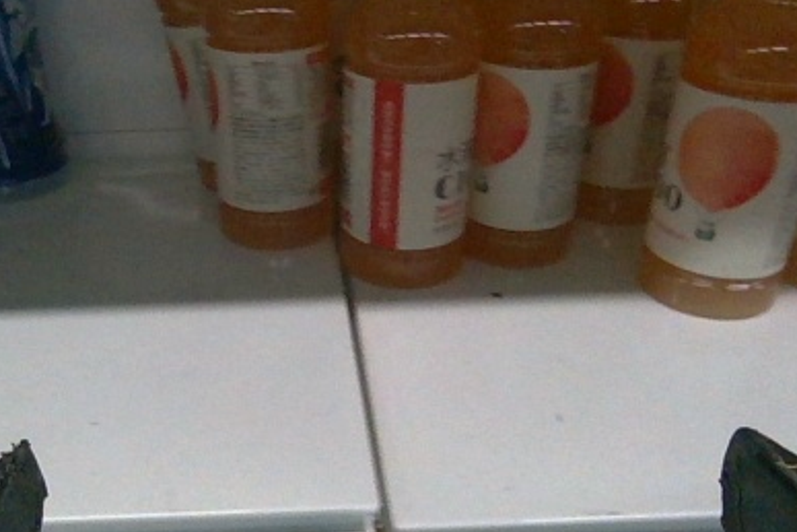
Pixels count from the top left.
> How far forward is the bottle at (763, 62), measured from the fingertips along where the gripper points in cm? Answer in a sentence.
That'd be 25.8 cm.
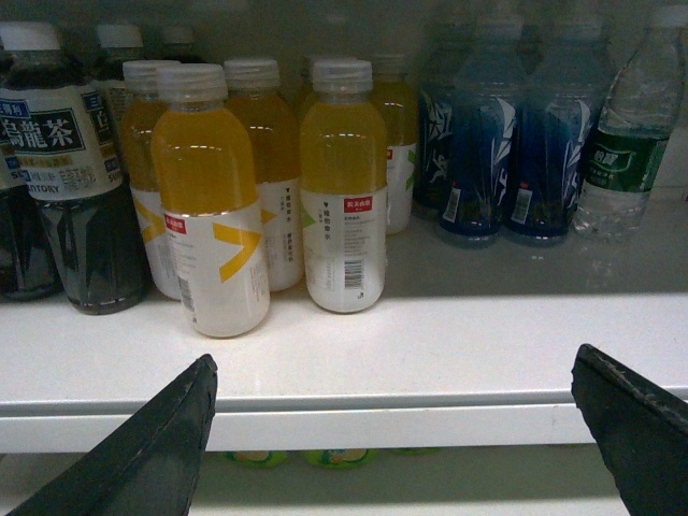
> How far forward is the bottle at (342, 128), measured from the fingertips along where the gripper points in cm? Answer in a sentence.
That'd be 22.1 cm.
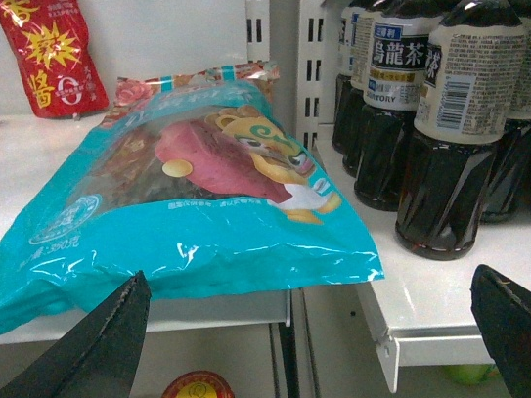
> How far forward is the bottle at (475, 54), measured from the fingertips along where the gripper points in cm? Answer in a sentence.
That'd be 18.2 cm.
